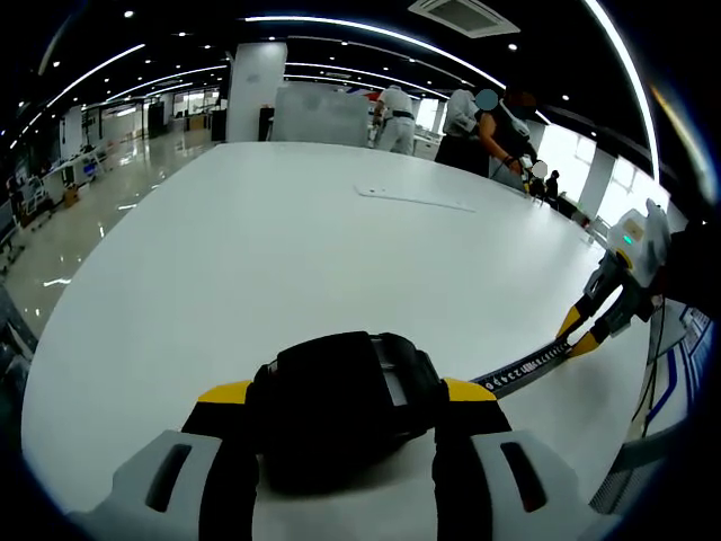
[request] Which of the black tape measure case located at (344,383) or the surface at (269,162) is the shorter distance from the camera?
[reply] The black tape measure case located at (344,383).
[request] Report the depth value at the surface at (379,218). No need to be exact. Write numbers in words.
[reply] Thirty-eight centimetres.
[request] How far into the scene is the surface at (316,256), counting from the camera? No need to be exact. Write numbers in words.
[reply] Twenty-seven centimetres.
[request] Find the distance between the surface at (242,396) and the camera. No need to be exact. Write numbers in words.
[reply] Eight centimetres.
